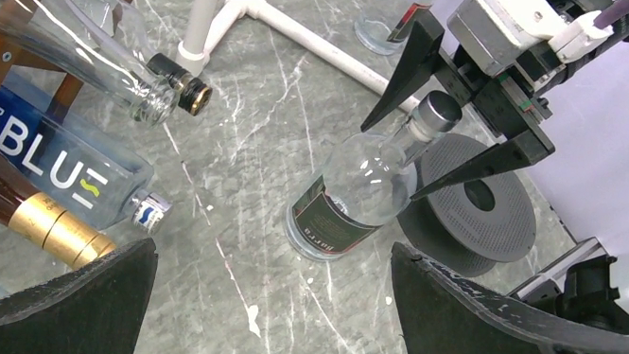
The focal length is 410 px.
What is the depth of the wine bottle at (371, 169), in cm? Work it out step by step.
Real span: about 8.4 cm
Opposite edges: (345, 140), (404, 207)
Span in pixels = sqrt((404 - 345)^2 + (207 - 140)^2) = 89 px
Distance = focal length * real span / span in pixels = 410 * 8.4 / 89 = 38.7 cm
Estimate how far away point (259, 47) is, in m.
0.620
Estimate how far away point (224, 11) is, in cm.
58.6
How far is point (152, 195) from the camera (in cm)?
35.8
